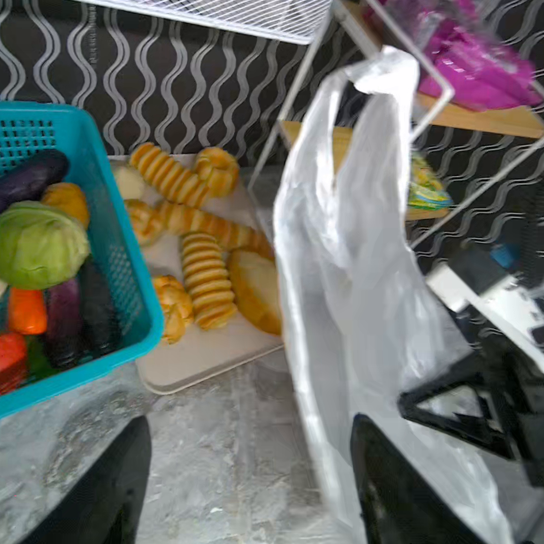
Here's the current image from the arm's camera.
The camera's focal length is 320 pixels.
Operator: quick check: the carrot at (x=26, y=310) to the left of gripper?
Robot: yes
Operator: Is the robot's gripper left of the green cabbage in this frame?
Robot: no
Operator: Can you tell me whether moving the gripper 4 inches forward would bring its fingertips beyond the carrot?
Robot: no
